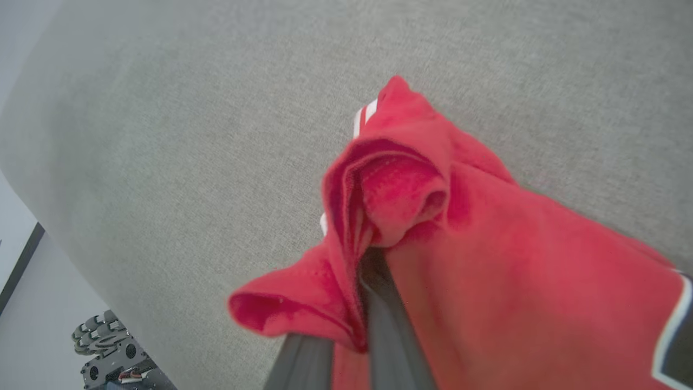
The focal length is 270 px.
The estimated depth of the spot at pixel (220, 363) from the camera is 188 millimetres.
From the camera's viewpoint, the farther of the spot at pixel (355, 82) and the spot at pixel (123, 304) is the spot at pixel (123, 304).
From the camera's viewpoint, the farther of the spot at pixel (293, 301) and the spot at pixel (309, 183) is the spot at pixel (309, 183).
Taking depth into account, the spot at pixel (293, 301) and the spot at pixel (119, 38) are 379 millimetres apart.
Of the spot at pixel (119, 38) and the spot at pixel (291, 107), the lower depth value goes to the spot at pixel (291, 107).
